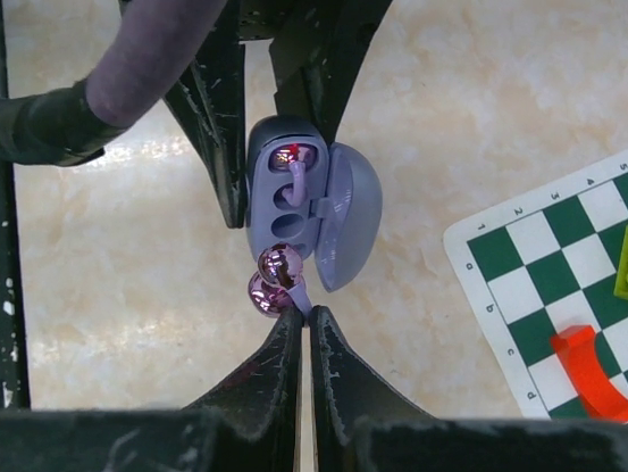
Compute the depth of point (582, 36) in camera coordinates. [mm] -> 454 mm
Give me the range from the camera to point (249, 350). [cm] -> 36.9 cm
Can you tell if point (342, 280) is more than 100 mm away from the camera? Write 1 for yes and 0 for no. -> 1
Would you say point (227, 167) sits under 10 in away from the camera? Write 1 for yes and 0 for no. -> 1
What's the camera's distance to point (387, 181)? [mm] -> 407 mm
